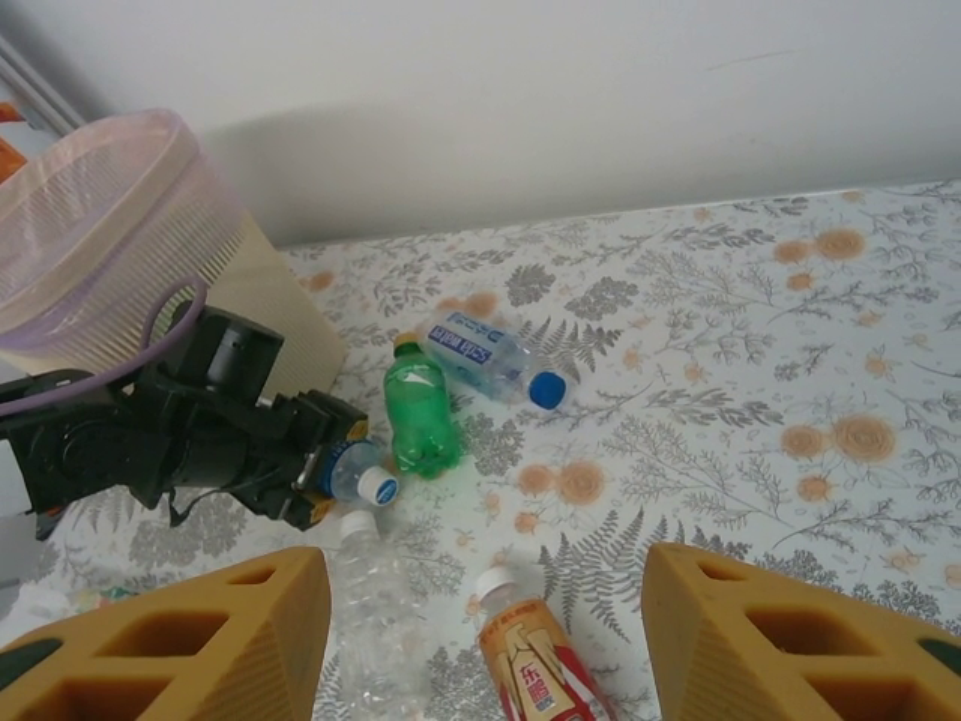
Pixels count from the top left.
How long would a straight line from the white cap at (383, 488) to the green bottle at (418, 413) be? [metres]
0.073
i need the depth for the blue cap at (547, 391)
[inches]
20.7
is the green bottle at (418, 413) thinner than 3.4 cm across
no
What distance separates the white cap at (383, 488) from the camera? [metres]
0.526
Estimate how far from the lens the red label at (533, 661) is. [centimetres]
37.7
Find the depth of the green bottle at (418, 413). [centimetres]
54.2
